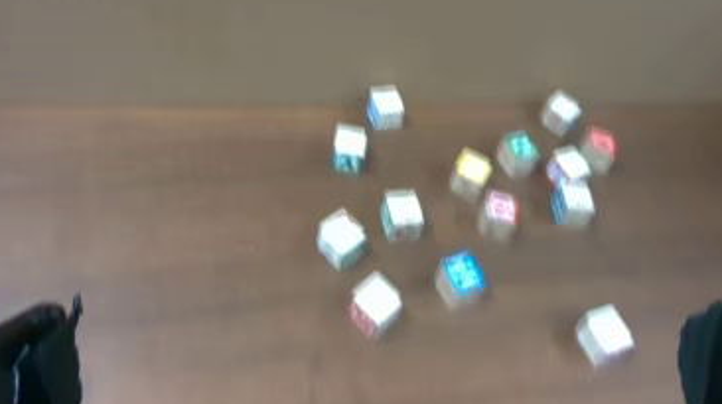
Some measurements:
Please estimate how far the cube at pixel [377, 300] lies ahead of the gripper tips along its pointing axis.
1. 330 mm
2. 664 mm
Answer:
1. 330 mm
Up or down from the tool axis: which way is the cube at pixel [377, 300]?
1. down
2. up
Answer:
1. down
